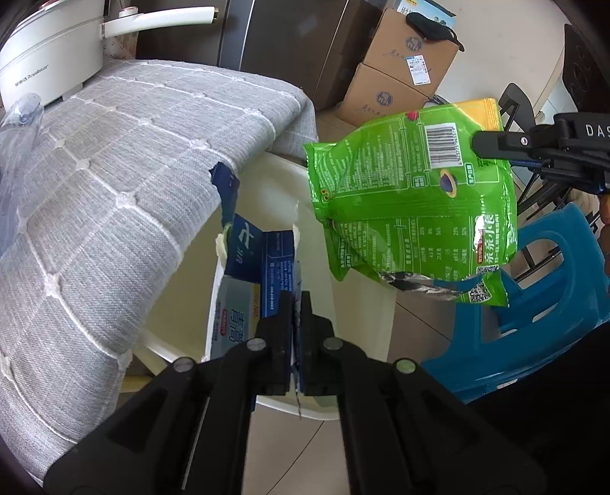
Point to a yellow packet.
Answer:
(477, 109)

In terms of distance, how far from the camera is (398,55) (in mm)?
646

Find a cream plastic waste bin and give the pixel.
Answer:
(183, 274)

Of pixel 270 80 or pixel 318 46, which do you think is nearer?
pixel 270 80

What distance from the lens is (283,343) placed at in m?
0.082

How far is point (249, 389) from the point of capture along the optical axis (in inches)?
2.41

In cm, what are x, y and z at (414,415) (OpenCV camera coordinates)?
(3.1, 4.7, 4.2)

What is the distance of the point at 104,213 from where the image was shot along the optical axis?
0.349 feet

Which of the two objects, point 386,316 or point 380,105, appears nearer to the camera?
point 386,316

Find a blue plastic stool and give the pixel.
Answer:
[534, 297]

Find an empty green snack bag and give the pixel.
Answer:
(416,198)

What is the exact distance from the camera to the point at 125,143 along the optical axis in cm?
14.1

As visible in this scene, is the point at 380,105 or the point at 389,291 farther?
the point at 380,105

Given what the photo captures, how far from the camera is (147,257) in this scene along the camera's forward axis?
10.4 centimetres

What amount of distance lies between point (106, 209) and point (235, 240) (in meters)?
0.087

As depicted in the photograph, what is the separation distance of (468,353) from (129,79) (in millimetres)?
730

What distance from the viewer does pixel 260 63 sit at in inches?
16.07

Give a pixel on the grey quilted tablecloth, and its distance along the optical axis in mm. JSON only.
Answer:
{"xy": [114, 183], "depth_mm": 119}

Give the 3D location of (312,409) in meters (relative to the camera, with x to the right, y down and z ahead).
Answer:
(0.011, 0.110, 0.122)

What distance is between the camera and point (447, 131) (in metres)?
0.115

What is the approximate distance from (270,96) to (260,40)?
287mm

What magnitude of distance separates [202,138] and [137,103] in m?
0.121
